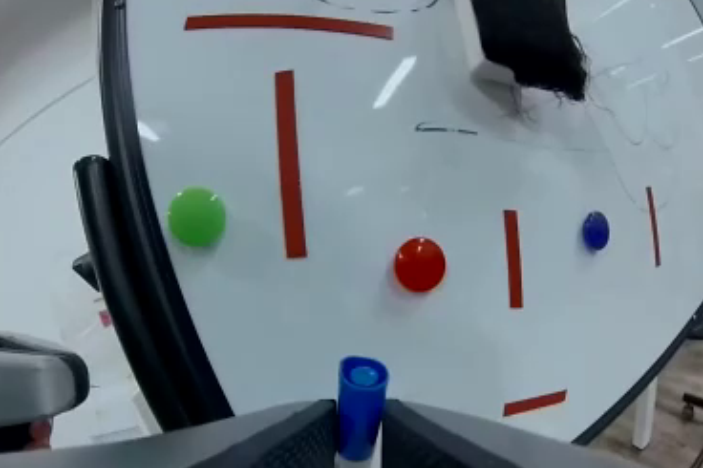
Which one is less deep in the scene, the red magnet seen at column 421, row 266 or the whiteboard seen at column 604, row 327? The red magnet.
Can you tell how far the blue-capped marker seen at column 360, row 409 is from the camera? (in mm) I'd estimate 100 millimeters.
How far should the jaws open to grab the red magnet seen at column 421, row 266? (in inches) I'd say 1.2 inches.
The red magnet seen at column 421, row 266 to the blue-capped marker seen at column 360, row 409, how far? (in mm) Roughly 83 millimeters in a straight line.
